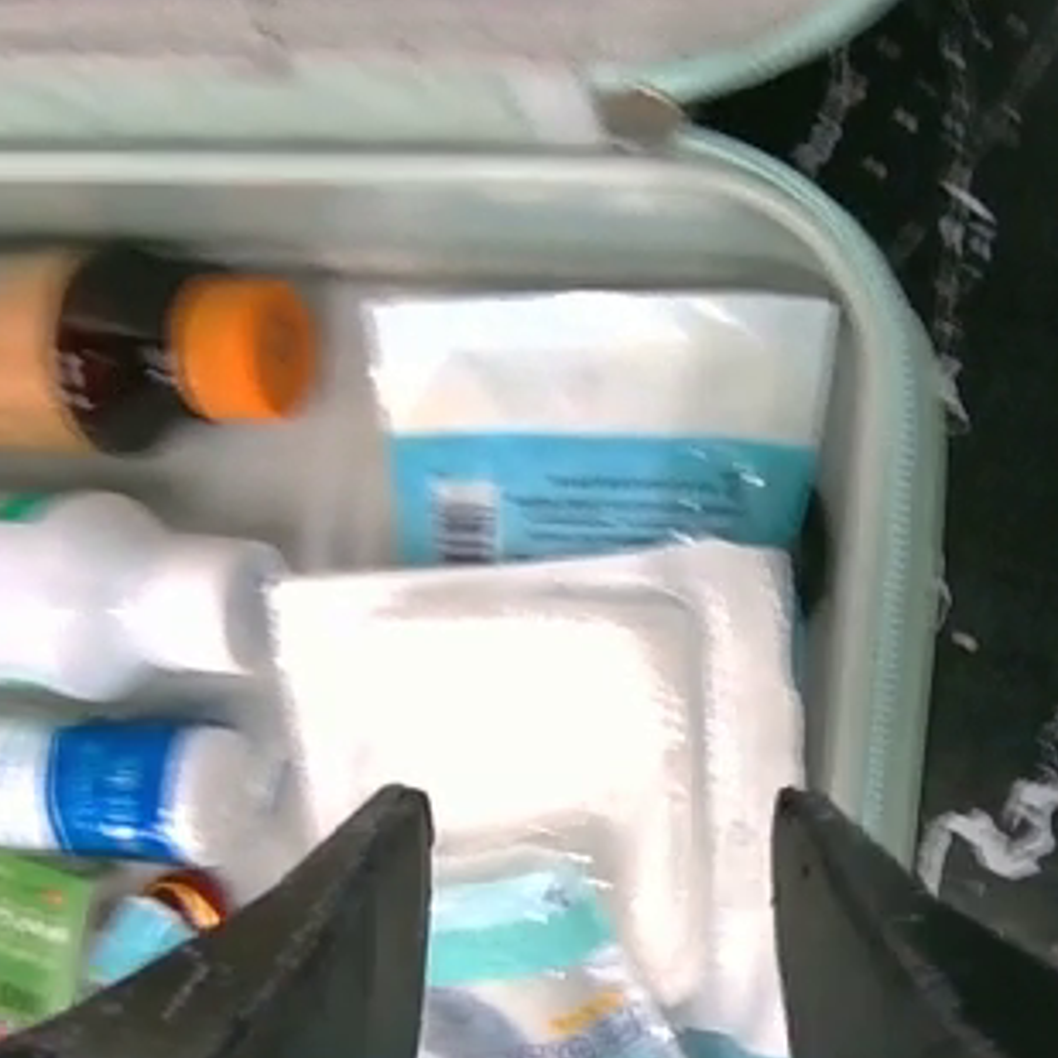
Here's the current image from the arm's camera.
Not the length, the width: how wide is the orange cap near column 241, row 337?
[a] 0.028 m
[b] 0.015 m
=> a
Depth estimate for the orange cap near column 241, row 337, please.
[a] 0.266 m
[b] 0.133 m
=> a
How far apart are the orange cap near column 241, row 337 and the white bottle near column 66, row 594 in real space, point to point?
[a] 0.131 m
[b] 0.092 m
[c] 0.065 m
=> c
